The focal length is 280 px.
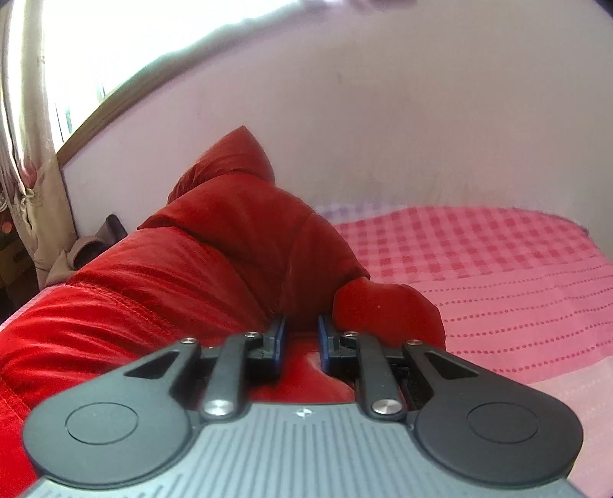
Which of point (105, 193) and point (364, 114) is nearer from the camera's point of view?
point (364, 114)

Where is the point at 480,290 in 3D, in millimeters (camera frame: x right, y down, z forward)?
(172, 29, 244)

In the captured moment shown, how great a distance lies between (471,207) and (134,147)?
675 mm

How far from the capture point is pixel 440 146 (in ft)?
1.149

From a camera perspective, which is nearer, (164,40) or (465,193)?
(465,193)

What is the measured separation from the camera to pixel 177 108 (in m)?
0.455

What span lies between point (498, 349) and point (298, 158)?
37.7 centimetres

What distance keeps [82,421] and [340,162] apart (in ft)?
1.407

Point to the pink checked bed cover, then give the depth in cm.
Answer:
(479, 260), 28.1 cm

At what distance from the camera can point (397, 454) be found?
4.3 cm

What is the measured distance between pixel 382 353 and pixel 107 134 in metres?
0.777

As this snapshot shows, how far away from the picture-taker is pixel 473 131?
0.321m

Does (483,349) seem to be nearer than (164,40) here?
Yes

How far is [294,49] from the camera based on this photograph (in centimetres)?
34.8

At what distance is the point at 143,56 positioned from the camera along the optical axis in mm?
528

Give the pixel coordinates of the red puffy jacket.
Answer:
(161, 275)

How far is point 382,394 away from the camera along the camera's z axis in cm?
6.3

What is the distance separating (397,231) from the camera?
379 mm

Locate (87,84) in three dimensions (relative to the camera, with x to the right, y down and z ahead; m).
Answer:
(-0.741, -0.602, 0.638)

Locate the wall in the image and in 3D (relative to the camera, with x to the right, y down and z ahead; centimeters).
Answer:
[383,114], at (11.1, -20.4, 35.8)
